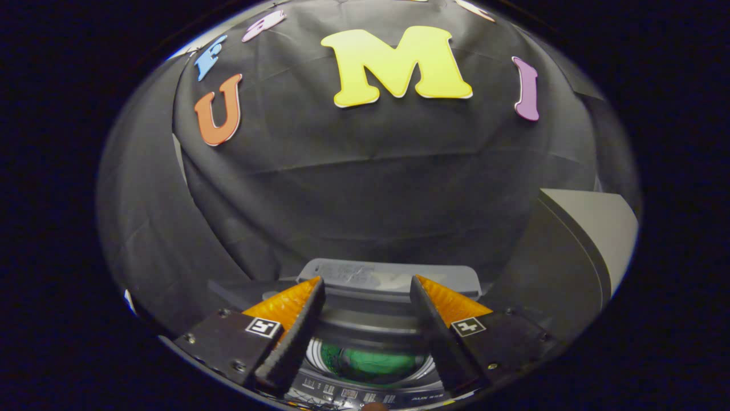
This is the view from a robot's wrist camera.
From point column 417, row 76, how far is point column 325, row 198 (mm)? Answer in a sentence. Point column 417, row 76 and point column 325, row 198 sit about 354 mm from each other.
What's the distance from my viewpoint to point column 297, row 310 (mm)? Answer in a sentence. Judging by eye, point column 297, row 310 is 88 mm from the camera.
Camera-to-point column 275, row 142 range (mm)? Answer in a sentence. The distance between the lens and point column 275, row 142 is 344 mm.
What is the range offset of point column 240, row 218 behind point column 417, row 76 (mm)? Answer in a sentence. The depth offset of point column 240, row 218 relative to point column 417, row 76 is 255 mm.
is point column 241, row 257 nearer to camera compared to point column 325, row 216 No
What's the depth of point column 325, row 198 in this frame (mm)? Answer in a sentence. The distance from the camera to point column 325, row 198 is 411 mm.
Give an estimate of the distance between point column 297, row 310 and point column 240, row 218. [mm] Answer in a sentence. As the crow flies, point column 297, row 310 to point column 240, row 218 is 554 mm.
